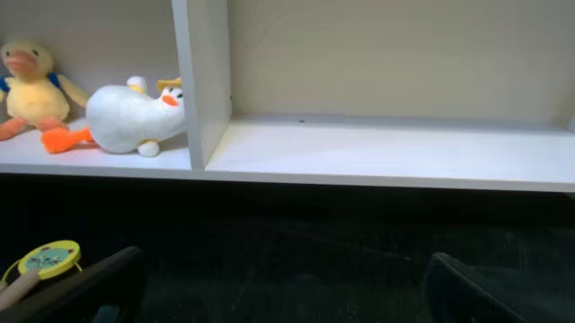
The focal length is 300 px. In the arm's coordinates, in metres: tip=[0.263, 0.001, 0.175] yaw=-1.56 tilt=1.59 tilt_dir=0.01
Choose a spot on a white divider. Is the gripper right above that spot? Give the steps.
White divider: at (200, 14)
Going straight down, the gripper lands: below the image
Gap right in the image ≈ -0.091 m
Gap up in the image ≈ 0.253 m
Image right, in the arm's axes = (cos(yaw), sin(yaw)) = (cos(-1.56), sin(-1.56)) = (0.011, -1.000)
Image up, in the arm's axes = (-sin(yaw), cos(yaw)) = (1.000, 0.011)
Move = gap right × image right + gap up × image up = -0.091 × (0.011, -1.000) + 0.253 × (1.000, 0.011) = (0.252, 0.094) m
Target = tip + move = (0.263, 0.001) + (0.252, 0.094) = (0.515, 0.095) m
Distance to move = √(0.252² + 0.094²) = 0.269 m
Lined up (within 0.02 m)? 0.269 ≥ 0.02, so no
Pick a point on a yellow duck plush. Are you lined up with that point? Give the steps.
Yellow duck plush: at (39, 107)
Going straight down, the gripper lands: below the image
Gap right in the image ≈ -0.333 m
Gap up in the image ≈ 0.296 m
Image right, in the arm's axes = (cos(yaw), sin(yaw)) = (cos(-1.56), sin(-1.56)) = (0.011, -1.000)
Image up, in the arm's axes = (-sin(yaw), cos(yaw)) = (1.000, 0.011)
Move = gap right × image right + gap up × image up = -0.333 × (0.011, -1.000) + 0.296 × (1.000, 0.011) = (0.292, 0.336) m
Target = tip + move = (0.263, 0.001) + (0.292, 0.336) = (0.555, 0.337) m
Distance to move = √(0.292² + 0.336²) = 0.445 m
Lined up (within 0.02 m)? 0.445 ≥ 0.02, so no
